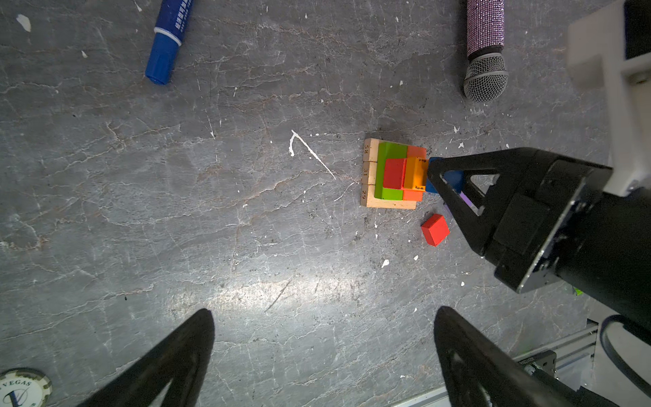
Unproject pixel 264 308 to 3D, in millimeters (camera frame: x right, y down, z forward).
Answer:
(-65, 115, 242)

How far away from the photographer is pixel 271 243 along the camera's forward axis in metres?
0.24

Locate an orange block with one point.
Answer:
(416, 151)

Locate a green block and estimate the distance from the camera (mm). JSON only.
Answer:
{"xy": [389, 152], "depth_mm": 254}

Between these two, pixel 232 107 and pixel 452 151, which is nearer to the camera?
pixel 232 107

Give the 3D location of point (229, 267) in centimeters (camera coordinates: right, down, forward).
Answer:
(-9.5, 6.9, 22.5)

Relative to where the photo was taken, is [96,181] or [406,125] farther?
[406,125]

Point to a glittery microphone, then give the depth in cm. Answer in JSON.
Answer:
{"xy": [485, 53], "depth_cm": 29.4}

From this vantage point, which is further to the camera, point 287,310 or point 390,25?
point 390,25

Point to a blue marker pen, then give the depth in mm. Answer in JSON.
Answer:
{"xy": [169, 38], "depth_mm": 180}

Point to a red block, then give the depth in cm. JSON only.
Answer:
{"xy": [393, 173], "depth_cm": 23.7}

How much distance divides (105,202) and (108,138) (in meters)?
0.05

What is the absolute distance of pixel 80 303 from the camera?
184 millimetres

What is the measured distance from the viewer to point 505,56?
0.36 metres

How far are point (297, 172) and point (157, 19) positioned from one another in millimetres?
168

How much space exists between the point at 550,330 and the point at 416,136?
52.5 centimetres

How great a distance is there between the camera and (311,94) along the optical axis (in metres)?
0.24

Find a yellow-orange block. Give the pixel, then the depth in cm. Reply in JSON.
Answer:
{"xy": [415, 174], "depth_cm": 21.4}

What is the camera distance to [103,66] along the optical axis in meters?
0.18

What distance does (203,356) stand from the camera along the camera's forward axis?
87 millimetres

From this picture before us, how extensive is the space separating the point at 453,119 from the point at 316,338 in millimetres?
329

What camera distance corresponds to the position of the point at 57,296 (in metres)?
0.18

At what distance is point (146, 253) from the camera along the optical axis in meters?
0.20
